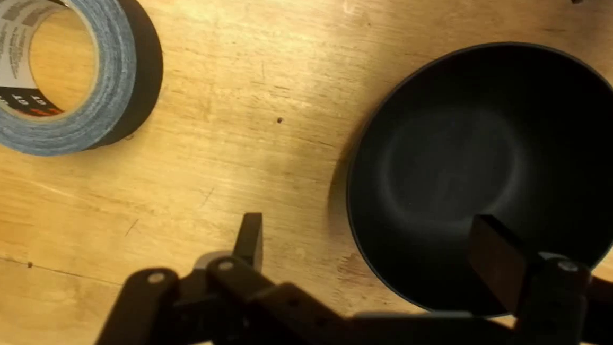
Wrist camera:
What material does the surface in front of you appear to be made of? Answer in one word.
Wood
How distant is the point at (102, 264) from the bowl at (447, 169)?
28.9cm.
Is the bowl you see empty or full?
It looks empty
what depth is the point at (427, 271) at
28.2cm.
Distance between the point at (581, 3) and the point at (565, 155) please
10.8cm.
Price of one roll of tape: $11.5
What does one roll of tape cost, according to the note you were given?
$11.5 per roll
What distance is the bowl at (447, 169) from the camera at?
29.9cm.
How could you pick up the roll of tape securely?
Grip its ring wall, one finger inside the hole
